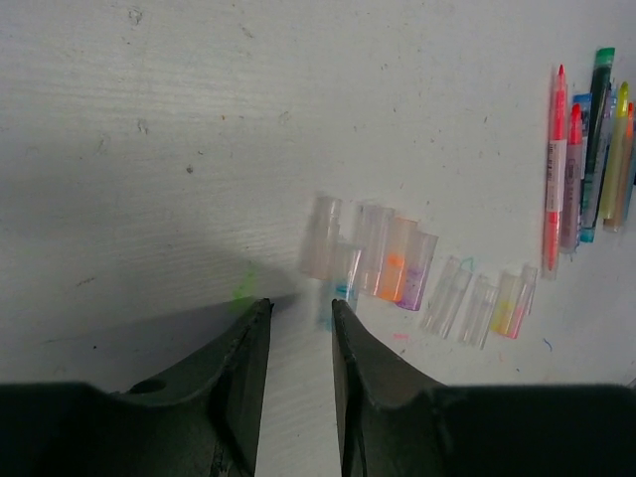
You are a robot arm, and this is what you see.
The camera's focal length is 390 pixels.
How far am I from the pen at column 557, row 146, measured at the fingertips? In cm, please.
around 20.7 centimetres
